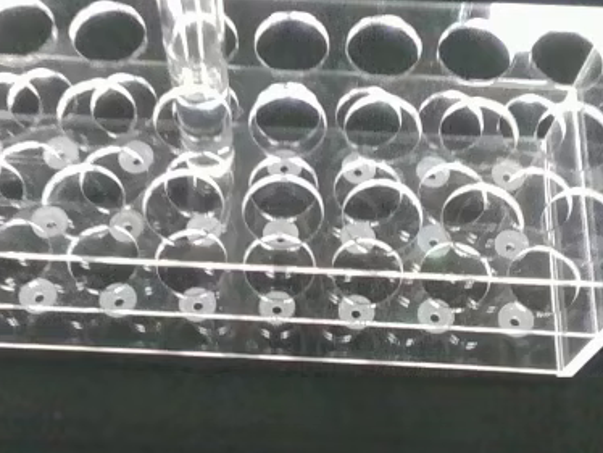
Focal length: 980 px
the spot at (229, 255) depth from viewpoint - 259 mm
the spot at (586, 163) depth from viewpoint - 260 mm
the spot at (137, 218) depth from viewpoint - 262 mm
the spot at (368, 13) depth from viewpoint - 260 mm
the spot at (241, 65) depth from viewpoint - 258 mm
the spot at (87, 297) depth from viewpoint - 285 mm
